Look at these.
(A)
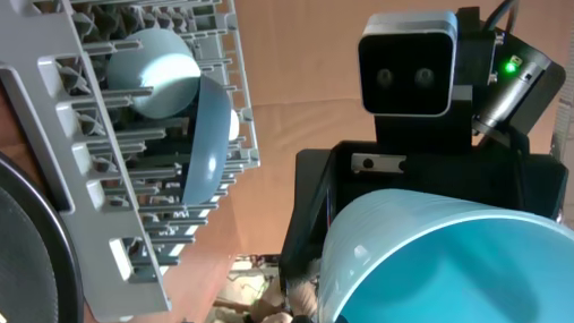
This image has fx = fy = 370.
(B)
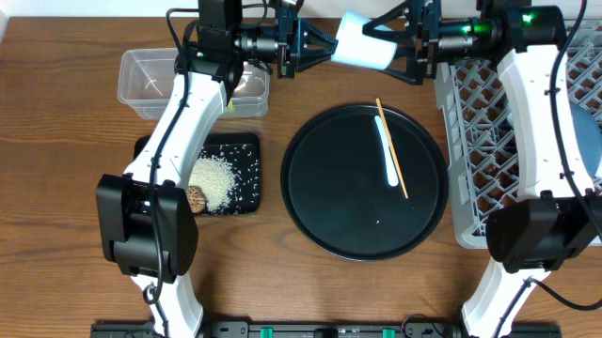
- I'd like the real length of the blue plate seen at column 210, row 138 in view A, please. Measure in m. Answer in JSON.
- {"answer_m": 0.170}
